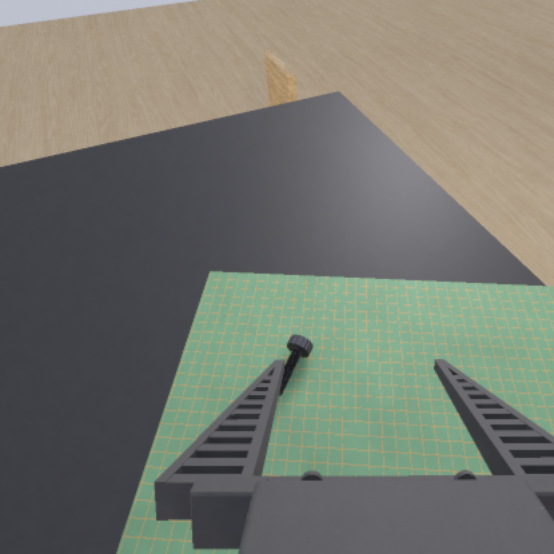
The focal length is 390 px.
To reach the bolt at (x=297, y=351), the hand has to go left.
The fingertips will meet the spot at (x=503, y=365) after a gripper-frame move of 4.8 in to the right, 2.4 in down and 5.1 in forward.
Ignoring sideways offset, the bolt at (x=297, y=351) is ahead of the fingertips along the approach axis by 4.9 in.
